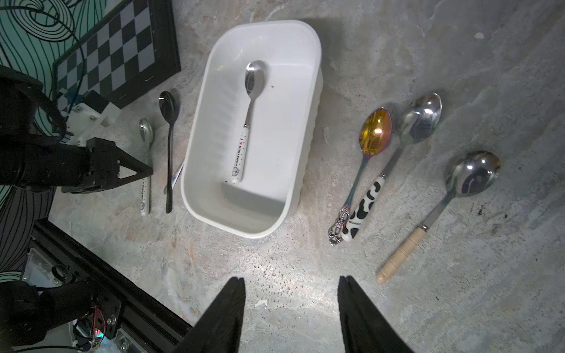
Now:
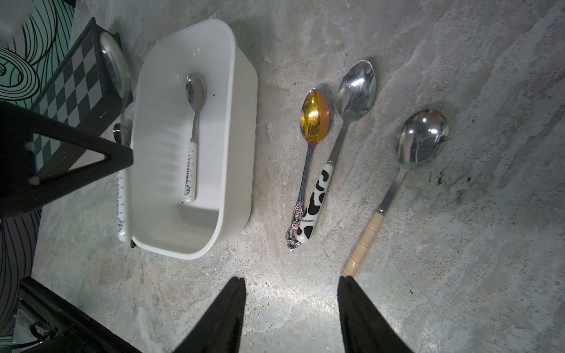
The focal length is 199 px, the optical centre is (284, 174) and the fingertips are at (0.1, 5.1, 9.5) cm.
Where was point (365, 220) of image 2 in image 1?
[406, 232]
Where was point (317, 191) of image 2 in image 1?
[368, 199]
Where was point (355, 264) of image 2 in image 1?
[393, 267]
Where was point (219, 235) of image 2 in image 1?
[281, 222]
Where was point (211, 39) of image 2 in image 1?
[292, 38]
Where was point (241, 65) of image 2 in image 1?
[319, 70]
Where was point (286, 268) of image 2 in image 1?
[324, 259]
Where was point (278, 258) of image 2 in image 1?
[317, 249]
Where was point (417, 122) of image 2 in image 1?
[476, 161]
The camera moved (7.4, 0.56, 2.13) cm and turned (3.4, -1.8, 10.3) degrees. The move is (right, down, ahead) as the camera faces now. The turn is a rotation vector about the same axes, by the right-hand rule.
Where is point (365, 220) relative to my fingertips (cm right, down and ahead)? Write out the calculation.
Match in image 1: (406, 232)
Lens distortion: small
Without the rotation = (406, 232) rotated by (-3.4, 1.8, -10.3) degrees = (427, 222)
Disparity in x = 427 - 365 = 62 px
Pixels from centre = 427 - 284 = 143 px
Depth = (focal length * move right - pixels from centre * move ahead) / disparity = (199 * 7.4 - 143 * 2.13) / 62 = (1472.6 - 304.59) / 62 = 1168.01 / 62 = 18.8 cm
Right of the camera ~ 7.6 cm
Down from the camera ~ 4.0 cm
From the fingertips = (right, down, depth) - fingertips = (7.6, 4.0, 18.8) - (0.1, 5.1, 9.5) = (7.5, -1.1, 9.3) cm
Would the fingertips close on that exact spot? no
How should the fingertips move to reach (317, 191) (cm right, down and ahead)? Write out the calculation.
Match in image 1: (368, 199)
Lens distortion: small
Without the rotation = (368, 199) rotated by (-3.4, 1.8, -10.3) degrees = (380, 195)
Disparity in x = 380 - 317 = 63 px
Pixels from centre = 380 - 284 = 96 px
Depth = (focal length * move right - pixels from centre * move ahead) / disparity = (199 * 7.4 - 96 * 2.13) / 63 = (1472.6 - 204.48) / 63 = 1268.12 / 63 = 20.1 cm
Right of the camera = (x - centre x) * depth / focal length = (317 - 284) * 20.1 / 199 = 3.3 cm
Down from the camera = (y - centre y) * depth / focal length = (191 - 174) * 20.1 / 199 = 1.7 cm
From the fingertips = (right, down, depth) - fingertips = (3.3, 1.7, 20.1) - (0.1, 5.1, 9.5) = (3.2, -3.4, 10.6) cm
Would the fingertips close on that exact spot? no
